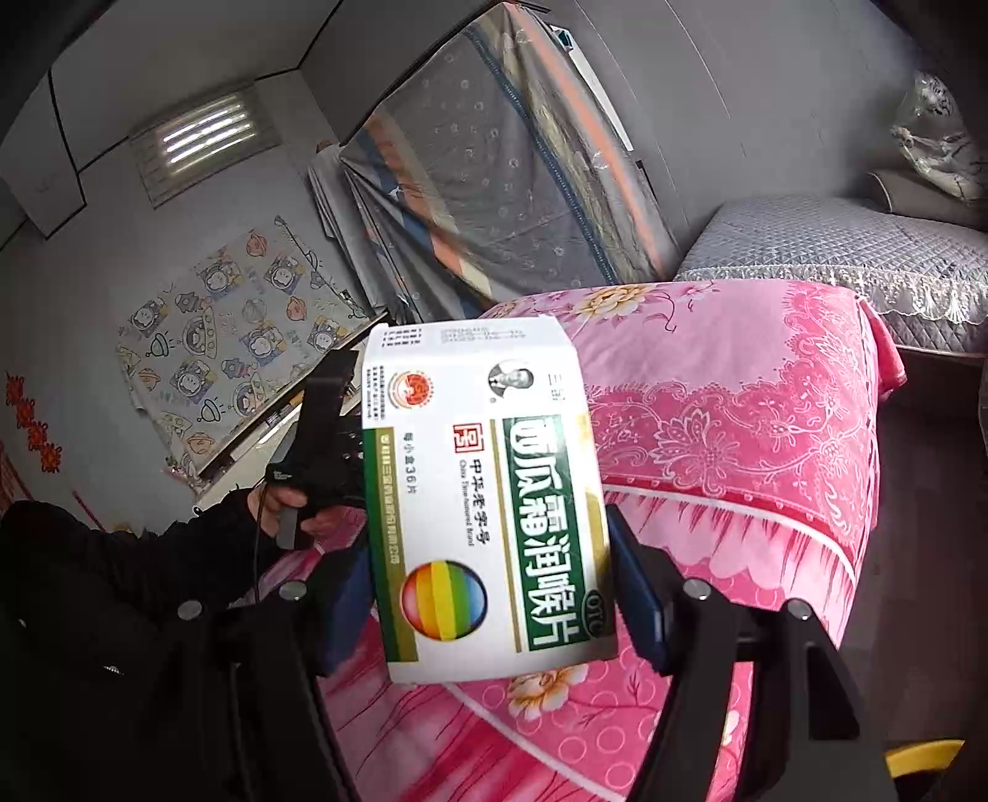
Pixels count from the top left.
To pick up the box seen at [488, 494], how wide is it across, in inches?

roughly 2.5in

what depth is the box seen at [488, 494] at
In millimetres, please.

roughly 99mm

